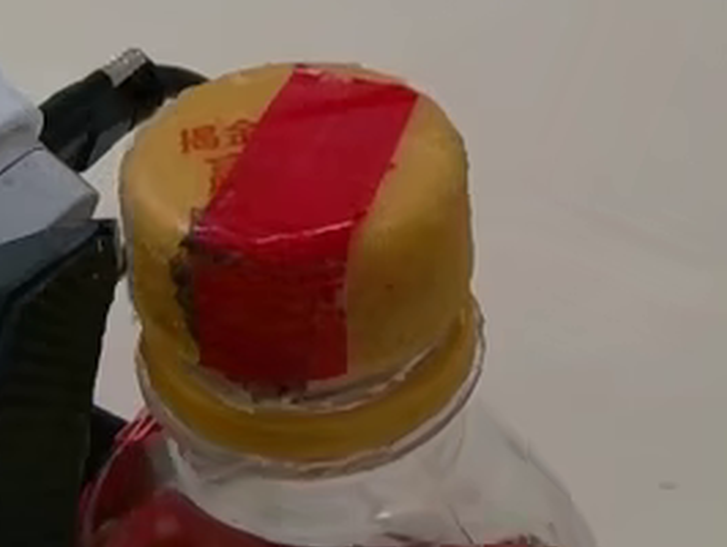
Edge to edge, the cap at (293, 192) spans 27 mm.
